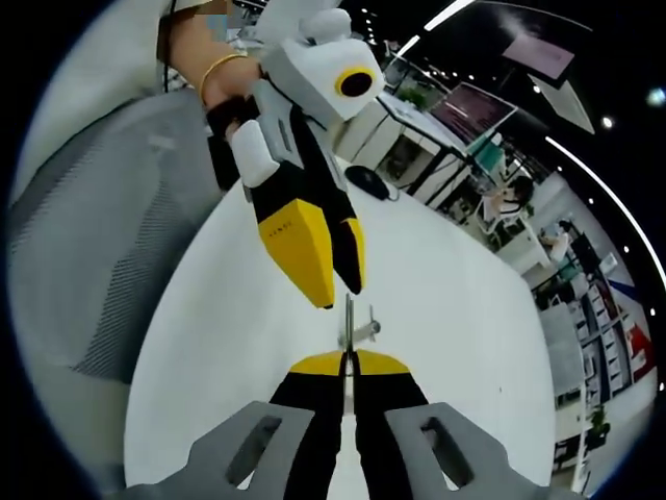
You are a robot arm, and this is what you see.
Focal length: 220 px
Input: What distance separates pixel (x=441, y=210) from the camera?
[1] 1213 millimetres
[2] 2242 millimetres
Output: 2
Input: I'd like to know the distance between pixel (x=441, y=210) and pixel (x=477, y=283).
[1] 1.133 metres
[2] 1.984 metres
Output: 2
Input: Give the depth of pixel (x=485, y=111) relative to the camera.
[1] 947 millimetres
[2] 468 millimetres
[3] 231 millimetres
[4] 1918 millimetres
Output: 2
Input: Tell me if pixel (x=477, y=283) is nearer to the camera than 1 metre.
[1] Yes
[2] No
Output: 1
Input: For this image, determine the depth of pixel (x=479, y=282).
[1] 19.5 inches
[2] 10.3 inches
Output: 1
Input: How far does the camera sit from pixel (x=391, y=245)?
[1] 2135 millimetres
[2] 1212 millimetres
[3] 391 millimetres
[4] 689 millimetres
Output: 3
